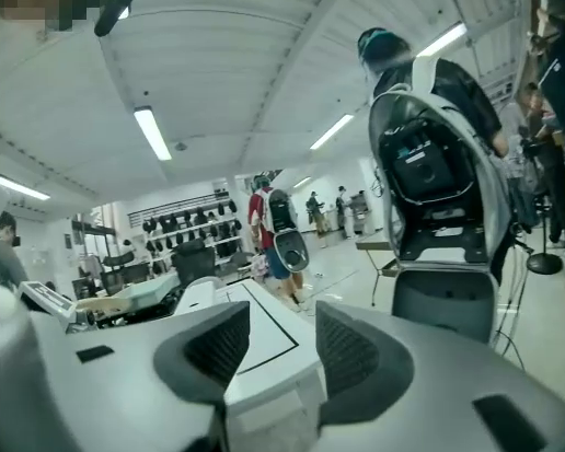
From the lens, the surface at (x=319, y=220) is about 459 cm away.
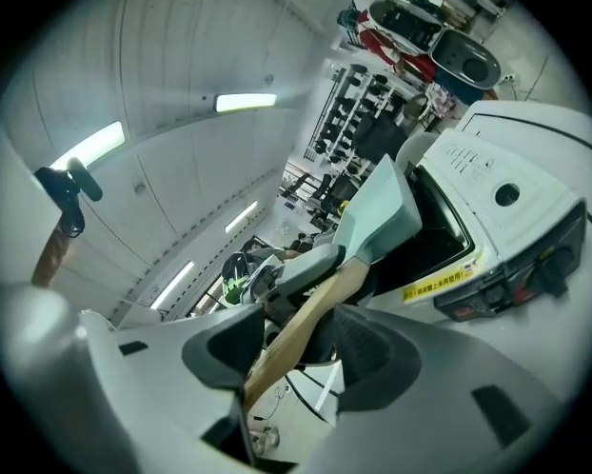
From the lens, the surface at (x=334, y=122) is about 233 cm away.
